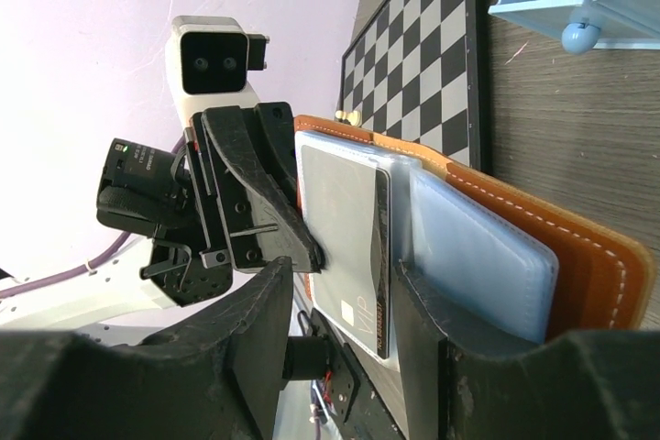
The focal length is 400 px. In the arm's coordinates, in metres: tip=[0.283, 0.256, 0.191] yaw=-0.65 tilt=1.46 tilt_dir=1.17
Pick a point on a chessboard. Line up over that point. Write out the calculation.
Chessboard: pixel (416, 69)
Spot straight below the gripper: (370, 270)
Error right in the image: about -0.133 m, ignoring height (the point only appears right of the landing spot because of the viewpoint)
Error up in the image: about 0.276 m
Image right, in the arm's axes = (cos(yaw), sin(yaw)) = (cos(-0.65), sin(-0.65)) = (0.796, -0.605)
Image up, in the arm's axes = (-sin(yaw), cos(yaw)) = (0.605, 0.796)
Move = error right * image right + error up * image up = -0.133 * (0.796, -0.605) + 0.276 * (0.605, 0.796) = (0.061, 0.300) m
Goal = tip + move = (0.283, 0.256) + (0.061, 0.300) = (0.344, 0.556) m
Distance to move = sqrt(0.061^2 + 0.300^2) = 0.306 m
Lined up before the move (within 0.02 m)? 0.306 >= 0.02, so no
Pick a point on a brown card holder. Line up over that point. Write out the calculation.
Brown card holder: pixel (608, 270)
Spot straight below the gripper: (370, 270)
Error right in the image: about 0.079 m
Error up in the image: about -0.020 m
Image right, in the arm's axes = (cos(yaw), sin(yaw)) = (cos(-0.65), sin(-0.65)) = (0.796, -0.605)
Image up, in the arm's axes = (-sin(yaw), cos(yaw)) = (0.605, 0.796)
Move = error right * image right + error up * image up = 0.079 * (0.796, -0.605) + (-0.020) * (0.605, 0.796) = (0.051, -0.064) m
Goal = tip + move = (0.283, 0.256) + (0.051, -0.064) = (0.334, 0.192) m
Distance to move = sqrt(0.051^2 + (-0.064)^2) = 0.082 m
Lined up before the move (within 0.02 m)? 0.082 >= 0.02, so no
